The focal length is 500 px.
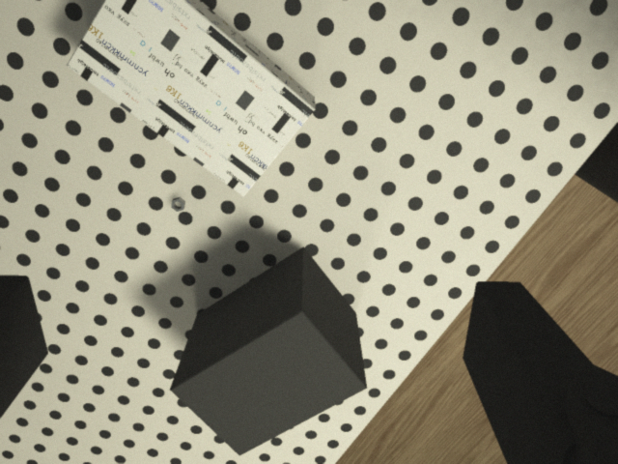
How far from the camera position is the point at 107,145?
0.379m

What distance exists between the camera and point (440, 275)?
42.4 cm

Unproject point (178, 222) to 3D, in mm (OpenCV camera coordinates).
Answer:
(-105, -7, 405)

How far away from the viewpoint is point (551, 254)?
4.825 feet

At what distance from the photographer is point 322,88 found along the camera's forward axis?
14.20 inches

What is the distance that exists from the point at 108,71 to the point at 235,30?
8.8 centimetres

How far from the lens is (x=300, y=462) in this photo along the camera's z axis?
0.516m

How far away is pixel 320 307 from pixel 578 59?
0.252 metres

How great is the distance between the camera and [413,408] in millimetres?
1718

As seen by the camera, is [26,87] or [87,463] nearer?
[26,87]

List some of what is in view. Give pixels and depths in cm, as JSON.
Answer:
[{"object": "box", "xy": [194, 84], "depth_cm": 31.4}, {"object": "nut", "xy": [176, 207], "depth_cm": 39.6}]

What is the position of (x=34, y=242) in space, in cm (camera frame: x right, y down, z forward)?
(-22.5, 0.8, 41.3)

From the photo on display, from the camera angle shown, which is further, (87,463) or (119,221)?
(87,463)

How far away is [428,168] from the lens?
385 mm

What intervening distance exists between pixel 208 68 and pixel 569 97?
0.255 metres

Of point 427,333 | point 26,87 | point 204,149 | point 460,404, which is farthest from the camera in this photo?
point 460,404

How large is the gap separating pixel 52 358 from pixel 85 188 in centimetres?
17.5

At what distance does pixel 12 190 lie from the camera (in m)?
0.394
